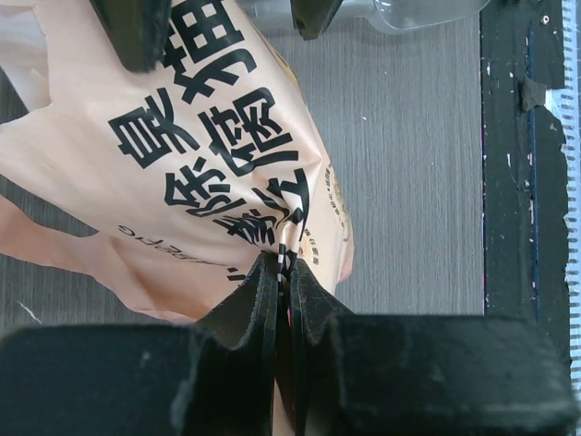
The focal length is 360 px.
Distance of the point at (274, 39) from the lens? 11.8 in.
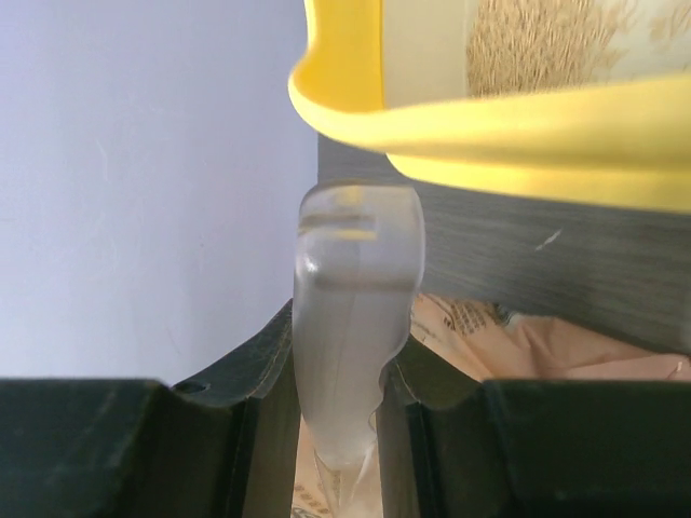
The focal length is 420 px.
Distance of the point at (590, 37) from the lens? 9.4 in.
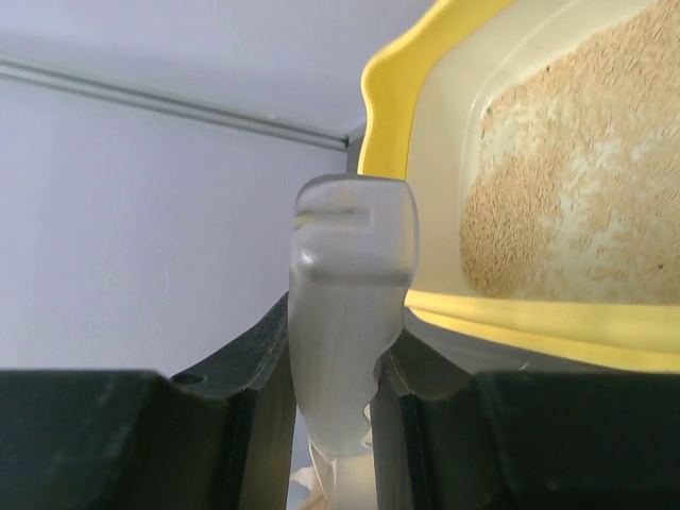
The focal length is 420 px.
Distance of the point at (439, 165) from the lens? 18.3 in.
